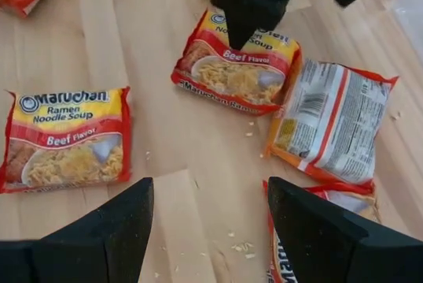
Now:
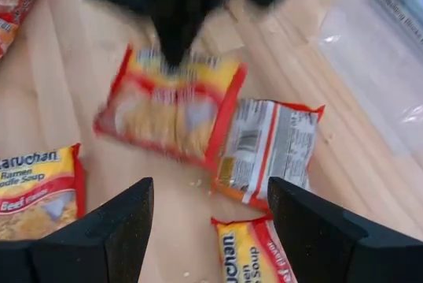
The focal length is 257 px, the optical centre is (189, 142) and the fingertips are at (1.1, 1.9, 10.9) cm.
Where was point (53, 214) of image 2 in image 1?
[100, 155]
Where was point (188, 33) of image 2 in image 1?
out of view
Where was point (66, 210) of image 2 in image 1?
[113, 154]
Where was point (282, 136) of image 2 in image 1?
[351, 103]
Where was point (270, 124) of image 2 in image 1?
[338, 90]
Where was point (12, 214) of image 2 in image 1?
[58, 150]
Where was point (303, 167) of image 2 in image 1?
[372, 138]
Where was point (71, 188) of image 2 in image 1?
[118, 132]
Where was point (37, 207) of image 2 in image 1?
[84, 146]
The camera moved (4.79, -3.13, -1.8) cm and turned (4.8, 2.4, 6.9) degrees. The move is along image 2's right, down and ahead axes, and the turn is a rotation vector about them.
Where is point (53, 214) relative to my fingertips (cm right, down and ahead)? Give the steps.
In image 1: (100, 155)
Lens distortion: small
Corrected for the turn = (100, 155) rotated by (-4.8, -2.4, -6.9) degrees = (90, 189)
Disparity in x = 90 - 53 = 37 px
Pixels from centre = 90 - 189 = -99 px
Depth = (focal length × move right - pixels from centre × move ahead) / disparity = (257 × 4.79 - (-99) × (-1.8)) / 37 = (1231.03 - 178.2) / 37 = 1052.83 / 37 = 28.5 cm
Right of the camera ≈ -15.3 cm
Down from the camera ≈ 8.0 cm
From the fingertips = (right, down, depth) - fingertips = (-15.3, 8.0, 28.5) - (1.1, 1.9, 10.9) = (-16.4, 6.1, 17.6) cm
Between the fingers? no
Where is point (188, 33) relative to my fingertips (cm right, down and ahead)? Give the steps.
In image 1: out of view, so can't triangulate
Estimated depth ≈ 23.1 cm
Right of the camera = (x - centre x) × depth / focal length = (188 - 189) × 23.1 / 257 = -0.1 cm
Down from the camera = (y - centre y) × depth / focal length = (33 - 142) × 23.1 / 257 = -9.8 cm
From the fingertips = (right, down, depth) - fingertips = (-0.1, -9.8, 23.1) - (1.1, 1.9, 10.9) = (-1.2, -11.7, 12.2) cm
Between the fingers? no
